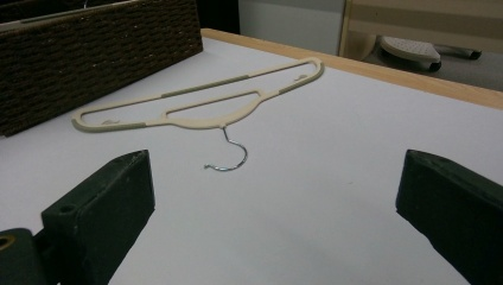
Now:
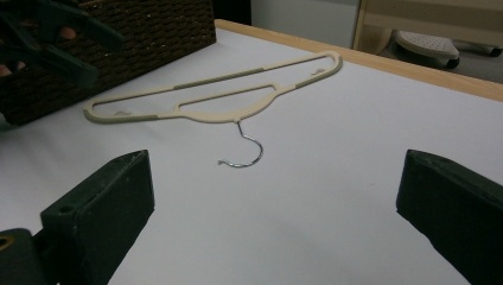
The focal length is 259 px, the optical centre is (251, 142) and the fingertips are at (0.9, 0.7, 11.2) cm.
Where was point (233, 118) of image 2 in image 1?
[219, 124]
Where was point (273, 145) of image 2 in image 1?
[259, 149]
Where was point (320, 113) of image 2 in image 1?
[303, 117]
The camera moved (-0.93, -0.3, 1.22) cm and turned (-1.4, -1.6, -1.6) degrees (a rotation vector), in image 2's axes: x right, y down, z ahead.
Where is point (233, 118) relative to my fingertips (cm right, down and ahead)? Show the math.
In image 1: (219, 124)
Lens distortion: small
Without the rotation = (219, 124) rotated by (1.4, 1.6, 1.6) degrees = (227, 117)
Shift in x = 227 - 233 = -6 px, too small to triangulate
Depth ~ 33.2 cm
Right of the camera = (x - centre x) * depth / focal length = (233 - 251) * 33.2 / 259 = -2.3 cm
Down from the camera = (y - centre y) * depth / focal length = (118 - 142) * 33.2 / 259 = -3.1 cm
From the fingertips = (right, down, depth) - fingertips = (-2.3, -3.1, 33.2) - (0.9, 0.7, 11.2) = (-3.2, -3.8, 22.0) cm
Between the fingers? no
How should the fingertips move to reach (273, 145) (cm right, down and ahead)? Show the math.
In image 1: (259, 149)
Lens distortion: small
Without the rotation = (259, 149) rotated by (1.4, 1.6, 1.6) degrees = (266, 143)
Shift in x = 266 - 273 = -7 px, too small to triangulate
Depth ~ 29.5 cm
Right of the camera = (x - centre x) * depth / focal length = (273 - 251) * 29.5 / 259 = 2.5 cm
Down from the camera = (y - centre y) * depth / focal length = (145 - 142) * 29.5 / 259 = 0.3 cm
From the fingertips = (right, down, depth) - fingertips = (2.5, 0.3, 29.5) - (0.9, 0.7, 11.2) = (1.6, -0.4, 18.3) cm
Between the fingers? no
